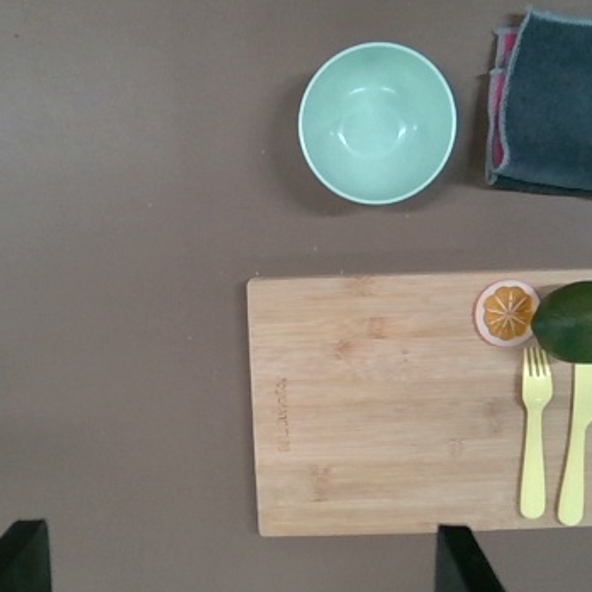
Query: How far past the fingertips, in the pointing direction, is the orange slice?
A) 3.3 inches
B) 9.3 inches
C) 5.5 inches
D) 15.6 inches
Result: D
Query: Need the vertical delta between the gripper's pointing axis and the orange slice in end-effector coordinates.
Result: up by 0.5 inches
Query: How far past the fingertips, in the pointing direction, is the cutting board located at 392,418?
A) 6.6 inches
B) 16.1 inches
C) 25.2 inches
D) 10.3 inches
Result: B
Query: Does the orange slice sit on the left-hand side of the gripper in this picture?
A) Yes
B) No
Result: B
Query: Does the end effector need a leftward or rightward shift to align with the cutting board located at 392,418?
A) left
B) right
Result: B
